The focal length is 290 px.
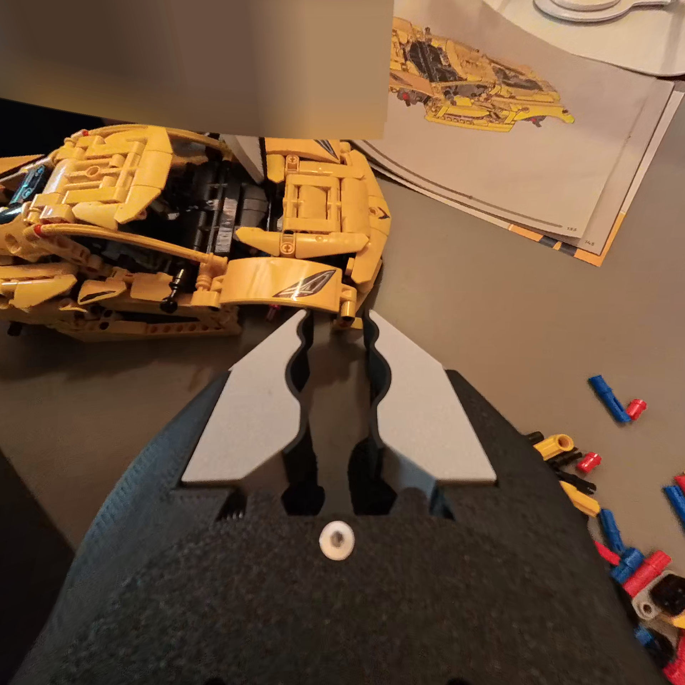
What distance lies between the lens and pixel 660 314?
0.161 m

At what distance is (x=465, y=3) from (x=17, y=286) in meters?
0.380

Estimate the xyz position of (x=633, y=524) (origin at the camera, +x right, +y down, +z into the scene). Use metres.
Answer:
(0.128, 0.080, 0.126)

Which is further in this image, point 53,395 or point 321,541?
point 53,395

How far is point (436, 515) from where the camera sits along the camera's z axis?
6.6 centimetres

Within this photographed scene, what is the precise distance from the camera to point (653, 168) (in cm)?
19.9

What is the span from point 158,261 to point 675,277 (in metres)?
0.287

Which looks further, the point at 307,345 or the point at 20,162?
the point at 20,162

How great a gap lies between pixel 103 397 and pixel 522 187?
302 millimetres

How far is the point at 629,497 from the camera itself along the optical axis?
0.130 meters

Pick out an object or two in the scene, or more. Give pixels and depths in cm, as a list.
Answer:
- pale sheet (630,44): 24.5 cm
- grey table (482,315): 16.9 cm
- round white disc (578,5): 26.0 cm

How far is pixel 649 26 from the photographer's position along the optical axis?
9.92 inches

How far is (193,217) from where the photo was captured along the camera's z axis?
0.149 m

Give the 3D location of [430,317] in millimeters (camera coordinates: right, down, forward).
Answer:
(52, -15, 171)

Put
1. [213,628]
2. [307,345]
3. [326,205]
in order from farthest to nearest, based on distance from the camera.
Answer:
[326,205], [307,345], [213,628]

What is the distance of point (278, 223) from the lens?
15.7 centimetres

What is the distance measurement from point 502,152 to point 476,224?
0.233 feet

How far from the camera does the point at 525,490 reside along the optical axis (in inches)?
2.40
